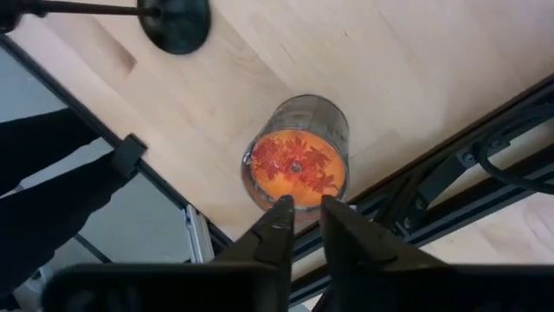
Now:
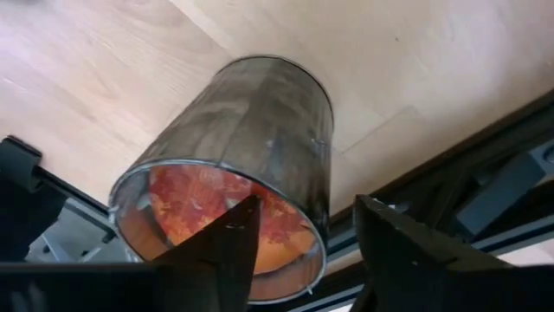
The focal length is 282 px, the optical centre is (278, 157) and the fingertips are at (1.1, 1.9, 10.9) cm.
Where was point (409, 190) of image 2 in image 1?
[391, 183]
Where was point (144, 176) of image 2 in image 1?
[251, 146]
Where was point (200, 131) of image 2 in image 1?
[294, 119]
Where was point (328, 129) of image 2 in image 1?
[347, 135]
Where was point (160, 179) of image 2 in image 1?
[259, 148]
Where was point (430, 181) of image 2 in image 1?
[404, 176]
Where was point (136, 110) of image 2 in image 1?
[224, 121]
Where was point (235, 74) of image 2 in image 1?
[300, 102]
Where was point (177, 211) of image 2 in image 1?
[264, 166]
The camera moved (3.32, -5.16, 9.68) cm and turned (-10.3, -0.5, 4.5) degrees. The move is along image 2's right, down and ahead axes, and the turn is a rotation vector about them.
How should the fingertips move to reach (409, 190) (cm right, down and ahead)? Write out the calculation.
Match in image 1: (391, 183)
Lens distortion: small
With the camera's turn undone = (391, 183) rotated by (10.3, 0.5, -4.5) degrees = (394, 123)
Shift in y = 123 - 190 = -67 px
Pixels from centre = 123 - 157 = -34 px
Depth = (focal length * move down - pixels from centre * move ahead) / shift = (282 * (-5.16) - (-34) * 9.68) / (-67) = (-1455.12 - (-329.12)) / (-67) = -1126 / (-67) = 16.8 cm
Right of the camera = (x - centre x) * depth / focal length = (409 - 278) * 16.8 / 282 = 7.8 cm
Down from the camera = (y - centre y) * depth / focal length = (190 - 157) * 16.8 / 282 = 2.0 cm
Offset = (right, down, depth) - fingertips = (7.8, 2.0, 16.8) - (1.1, 1.9, 10.9) = (6.7, 0.1, 5.9) cm
Between the fingers? no
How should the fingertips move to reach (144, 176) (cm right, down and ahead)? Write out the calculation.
Match in image 1: (251, 146)
Lens distortion: small
With the camera's turn undone = (251, 146) rotated by (10.3, 0.5, -4.5) degrees = (250, 97)
Shift in x = 250 - 144 = 106 px
Pixels from centre = 250 - 278 = -28 px
Depth = (focal length * move right - pixels from centre * move ahead) / shift = (282 * 3.32 - (-28) * 9.68) / 106 = (936.24 - (-271.04)) / 106 = 1207.28 / 106 = 11.4 cm
Right of the camera = (x - centre x) * depth / focal length = (144 - 278) * 11.4 / 282 = -5.4 cm
Down from the camera = (y - centre y) * depth / focal length = (176 - 157) * 11.4 / 282 = 0.8 cm
Offset = (right, down, depth) - fingertips = (-5.4, 0.8, 11.4) - (1.1, 1.9, 10.9) = (-6.5, -1.1, 0.5) cm
Between the fingers? no
